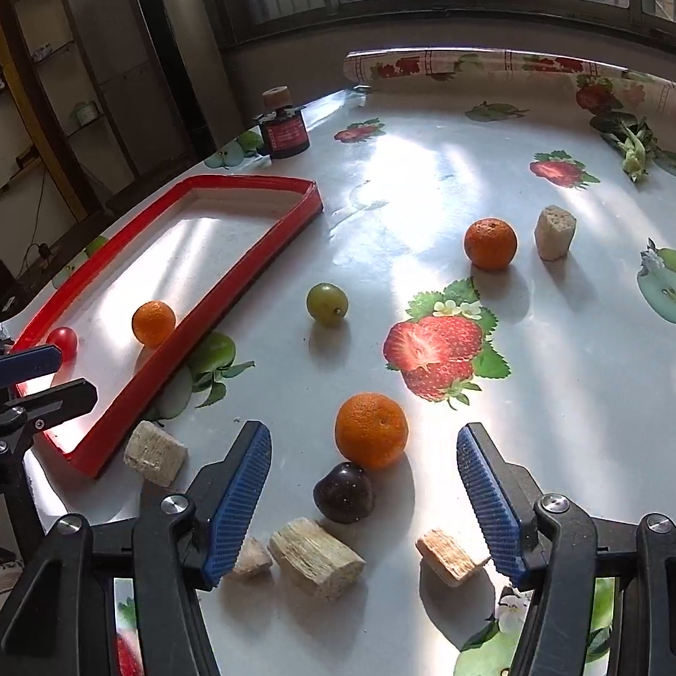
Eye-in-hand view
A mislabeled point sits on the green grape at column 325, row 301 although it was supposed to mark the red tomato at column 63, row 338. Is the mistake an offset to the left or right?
Right.
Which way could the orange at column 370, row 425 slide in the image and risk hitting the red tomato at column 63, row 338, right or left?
Left.
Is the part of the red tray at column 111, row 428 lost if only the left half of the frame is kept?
No.
